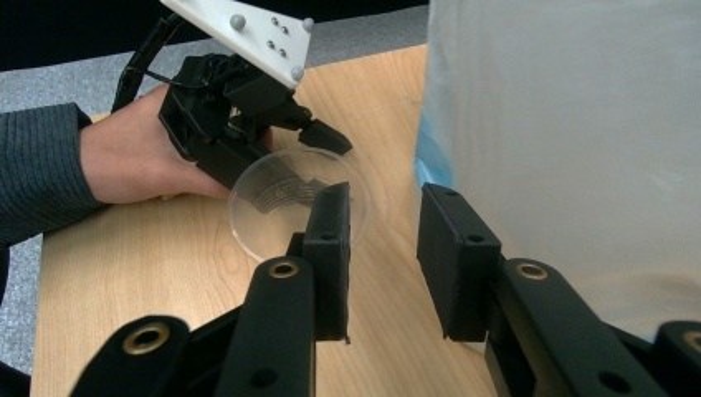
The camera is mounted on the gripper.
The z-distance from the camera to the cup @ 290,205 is 221 mm.
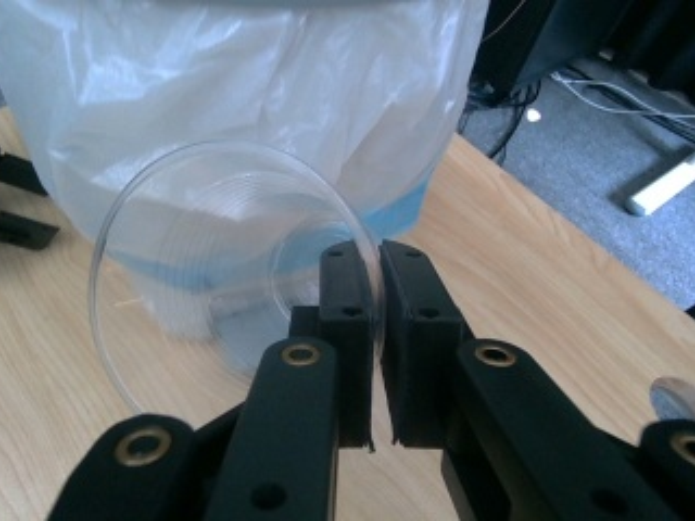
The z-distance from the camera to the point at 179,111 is 141 mm.
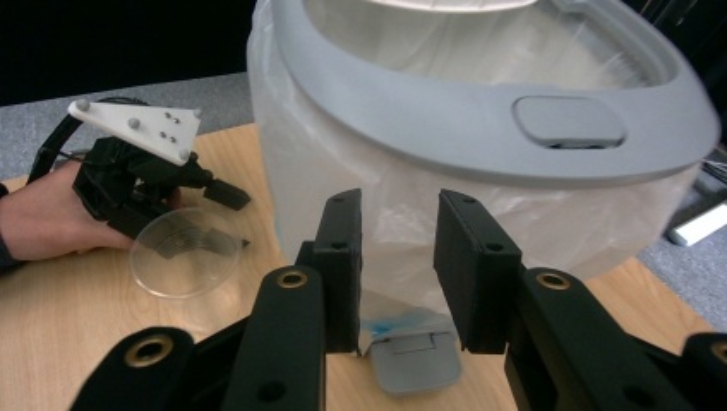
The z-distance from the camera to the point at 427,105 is 118 mm.
